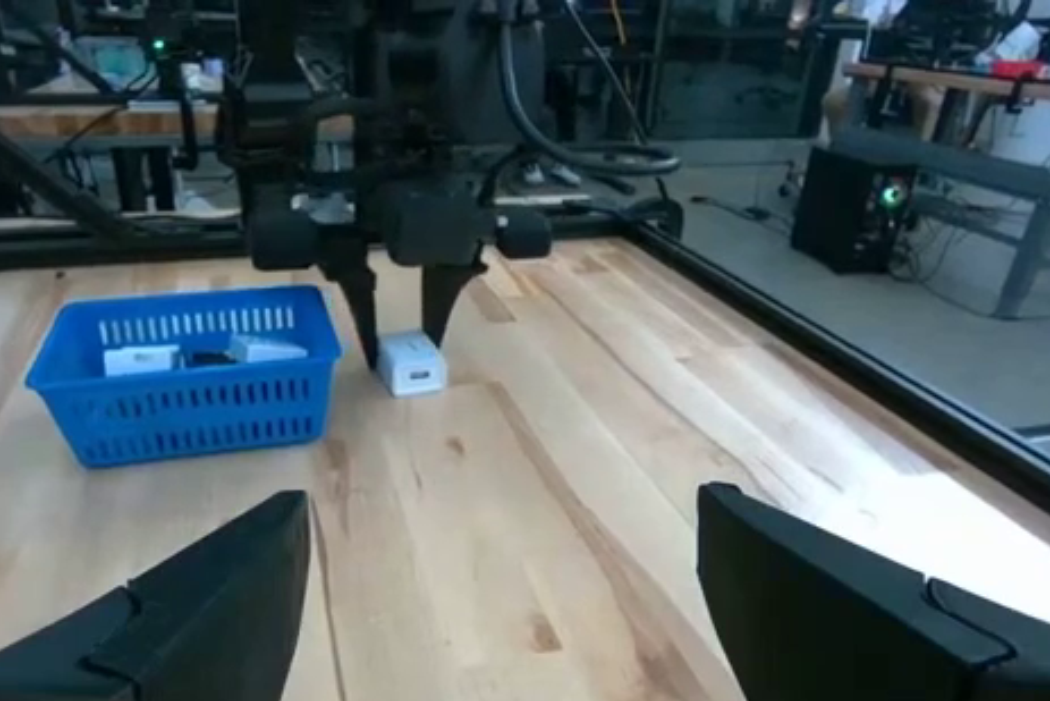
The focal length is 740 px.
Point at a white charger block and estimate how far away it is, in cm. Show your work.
Pixel: (411, 359)
Opposite edges: (379, 364), (445, 364)
Apparent size = 445 − 379 = 66 px
Actual size ≈ 4.2 cm
Depth = focal length × actual size / apparent size = 740 × 4.2 / 66 = 47.1 cm
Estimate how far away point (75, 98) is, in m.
1.583
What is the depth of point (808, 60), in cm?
463.8
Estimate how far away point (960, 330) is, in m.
2.660
